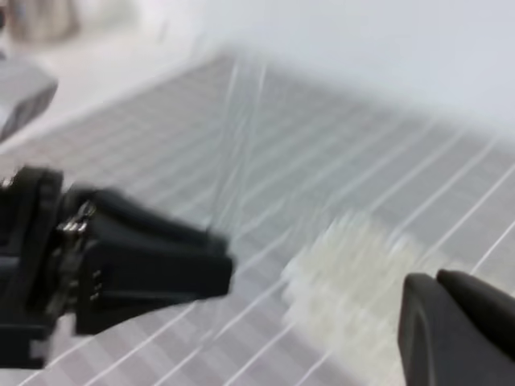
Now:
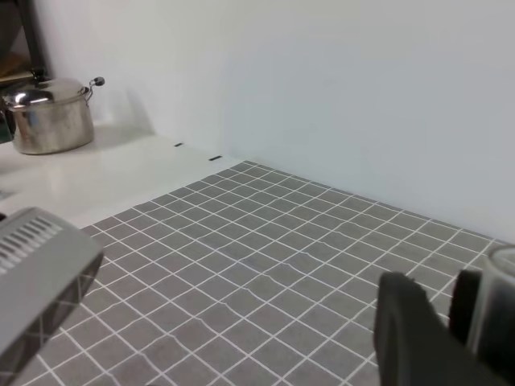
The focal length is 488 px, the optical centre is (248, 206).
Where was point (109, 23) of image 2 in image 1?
out of view
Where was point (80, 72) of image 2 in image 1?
out of view
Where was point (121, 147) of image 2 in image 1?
[107, 36]
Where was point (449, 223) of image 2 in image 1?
[398, 111]
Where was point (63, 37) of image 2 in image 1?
out of view
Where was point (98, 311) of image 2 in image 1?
hidden
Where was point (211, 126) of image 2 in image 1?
[191, 15]
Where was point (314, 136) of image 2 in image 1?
[284, 26]
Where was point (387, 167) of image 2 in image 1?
[348, 58]
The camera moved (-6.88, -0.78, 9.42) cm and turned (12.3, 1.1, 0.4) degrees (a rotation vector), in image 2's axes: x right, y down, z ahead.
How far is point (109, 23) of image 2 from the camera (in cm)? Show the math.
Same point in image 1: out of view, so can't triangulate
Depth by eye ≈ 118.5 cm
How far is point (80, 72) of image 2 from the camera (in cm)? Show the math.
Same point in image 1: out of view, so can't triangulate
Depth by eye ≈ 138.0 cm
